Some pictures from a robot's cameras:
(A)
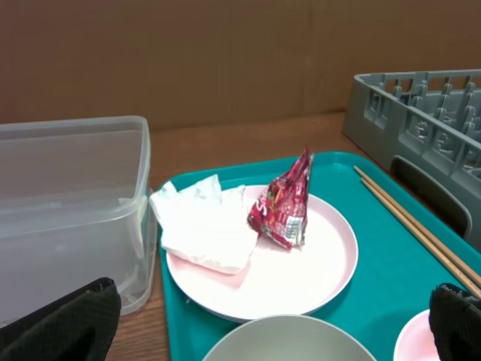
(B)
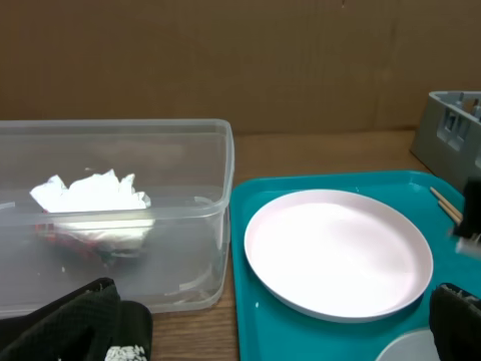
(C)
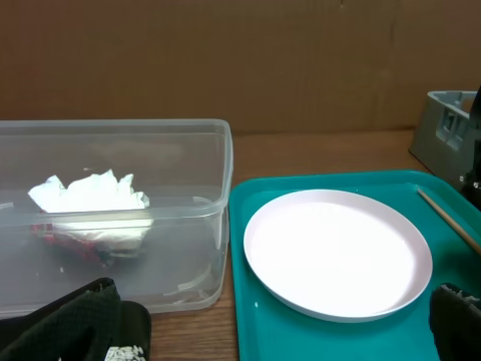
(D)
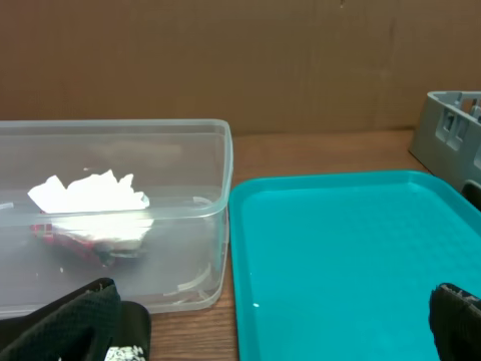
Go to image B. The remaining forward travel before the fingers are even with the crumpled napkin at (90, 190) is 0.22 meters.
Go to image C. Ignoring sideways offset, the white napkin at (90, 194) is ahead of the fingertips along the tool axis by 0.22 meters.
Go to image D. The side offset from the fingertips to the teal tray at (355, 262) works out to 0.08 meters to the right.
